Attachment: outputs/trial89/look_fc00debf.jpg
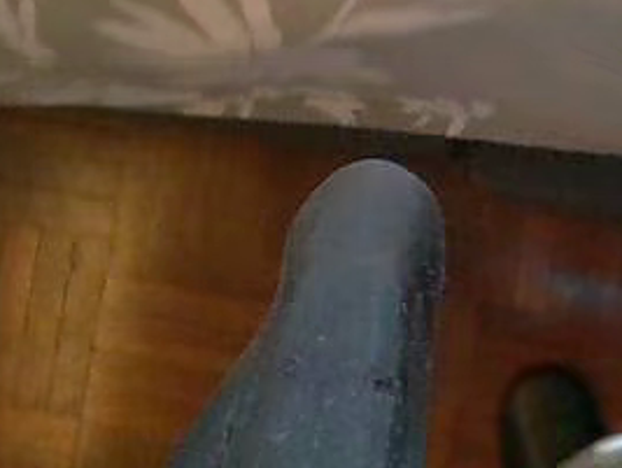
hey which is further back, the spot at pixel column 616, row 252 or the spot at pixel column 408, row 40 spot at pixel column 616, row 252
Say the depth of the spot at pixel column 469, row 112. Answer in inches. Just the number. 11.9
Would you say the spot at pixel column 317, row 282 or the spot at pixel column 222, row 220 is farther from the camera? spot at pixel column 222, row 220
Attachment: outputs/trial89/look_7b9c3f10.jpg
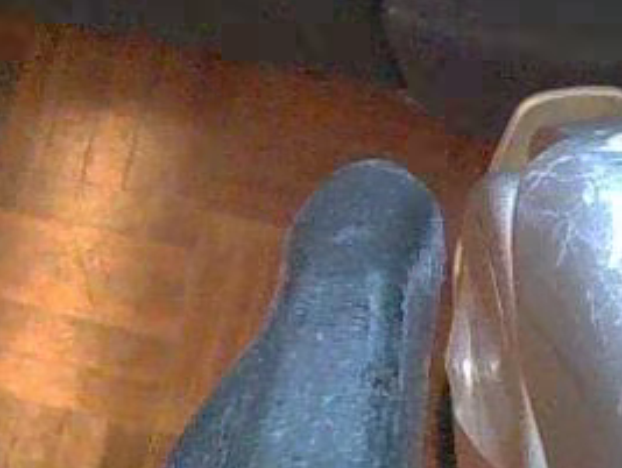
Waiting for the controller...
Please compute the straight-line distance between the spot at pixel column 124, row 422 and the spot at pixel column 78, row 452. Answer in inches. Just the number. 1.3
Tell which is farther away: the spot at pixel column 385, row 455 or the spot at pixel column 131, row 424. spot at pixel column 131, row 424
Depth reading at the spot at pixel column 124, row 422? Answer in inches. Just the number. 24.4
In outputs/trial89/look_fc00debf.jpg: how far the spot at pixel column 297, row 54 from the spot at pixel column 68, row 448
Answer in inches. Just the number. 20.3
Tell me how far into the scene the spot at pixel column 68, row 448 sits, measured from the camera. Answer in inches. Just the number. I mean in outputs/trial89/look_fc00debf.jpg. 27.9
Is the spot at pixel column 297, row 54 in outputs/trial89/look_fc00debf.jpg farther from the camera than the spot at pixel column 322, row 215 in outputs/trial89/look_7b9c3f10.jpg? yep
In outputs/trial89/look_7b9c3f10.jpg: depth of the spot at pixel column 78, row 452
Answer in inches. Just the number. 24.6
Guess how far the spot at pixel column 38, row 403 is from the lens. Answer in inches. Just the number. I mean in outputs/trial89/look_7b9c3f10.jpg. 25.0
